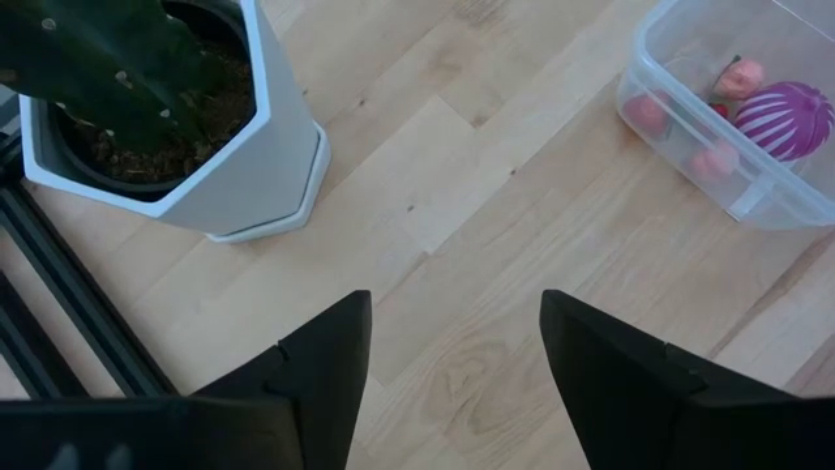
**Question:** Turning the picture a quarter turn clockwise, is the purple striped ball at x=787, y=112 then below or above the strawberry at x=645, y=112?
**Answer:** Below

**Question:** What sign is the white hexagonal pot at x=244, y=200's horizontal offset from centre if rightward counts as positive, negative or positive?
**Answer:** Negative

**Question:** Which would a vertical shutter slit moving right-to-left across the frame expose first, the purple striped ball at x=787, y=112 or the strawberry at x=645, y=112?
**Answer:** The purple striped ball

